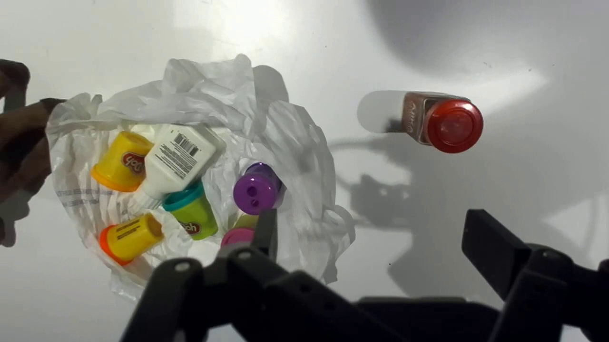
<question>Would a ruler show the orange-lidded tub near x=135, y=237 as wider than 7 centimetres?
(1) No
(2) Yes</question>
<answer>(1)</answer>
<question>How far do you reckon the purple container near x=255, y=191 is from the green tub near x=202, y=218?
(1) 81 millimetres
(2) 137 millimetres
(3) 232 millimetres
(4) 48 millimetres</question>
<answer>(1)</answer>
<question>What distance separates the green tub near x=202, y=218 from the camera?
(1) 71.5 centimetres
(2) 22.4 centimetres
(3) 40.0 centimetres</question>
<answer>(3)</answer>
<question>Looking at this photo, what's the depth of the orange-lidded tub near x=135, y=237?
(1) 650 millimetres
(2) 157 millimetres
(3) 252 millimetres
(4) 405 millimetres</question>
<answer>(4)</answer>
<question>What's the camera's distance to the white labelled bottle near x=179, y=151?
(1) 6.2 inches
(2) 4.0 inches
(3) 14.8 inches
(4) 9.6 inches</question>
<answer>(3)</answer>
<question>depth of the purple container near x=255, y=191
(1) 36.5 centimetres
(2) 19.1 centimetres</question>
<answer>(1)</answer>
